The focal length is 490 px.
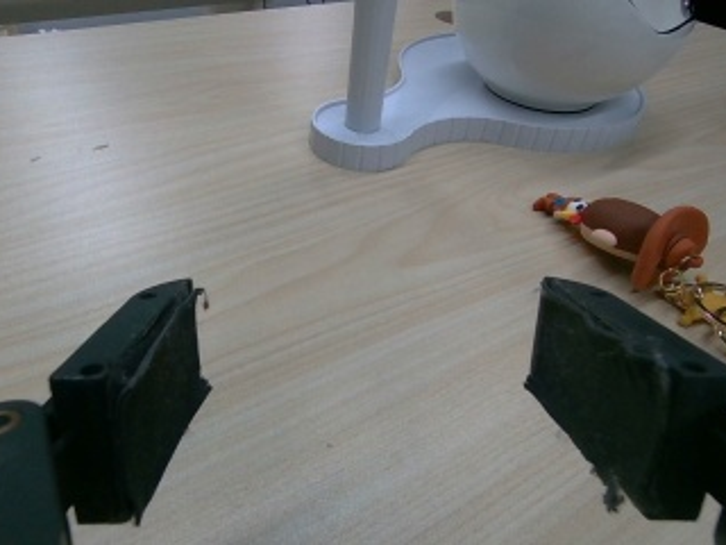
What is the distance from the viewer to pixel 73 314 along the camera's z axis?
17.3 cm

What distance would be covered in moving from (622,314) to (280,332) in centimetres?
11.8

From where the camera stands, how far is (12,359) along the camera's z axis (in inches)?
6.18

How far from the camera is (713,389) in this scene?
0.219 feet

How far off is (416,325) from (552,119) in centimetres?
18.3

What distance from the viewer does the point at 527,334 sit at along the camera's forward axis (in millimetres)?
190

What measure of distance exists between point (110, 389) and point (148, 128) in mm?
252

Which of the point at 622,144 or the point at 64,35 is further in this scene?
the point at 64,35

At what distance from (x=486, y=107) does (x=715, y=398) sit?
10.30 inches

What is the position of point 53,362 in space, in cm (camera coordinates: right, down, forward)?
(-10.5, 3.0, 15.8)

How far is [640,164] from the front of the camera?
12.01 inches

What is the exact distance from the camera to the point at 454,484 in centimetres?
14.4

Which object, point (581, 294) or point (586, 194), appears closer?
point (581, 294)

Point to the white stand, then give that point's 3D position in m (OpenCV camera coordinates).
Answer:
(484, 103), at (0.073, -0.103, 0.305)

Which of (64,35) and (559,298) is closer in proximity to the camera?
(559,298)

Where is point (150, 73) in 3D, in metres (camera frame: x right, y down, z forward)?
(-0.148, -0.138, 0.330)

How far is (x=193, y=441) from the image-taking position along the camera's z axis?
0.144 m

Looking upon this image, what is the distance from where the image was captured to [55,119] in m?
0.274
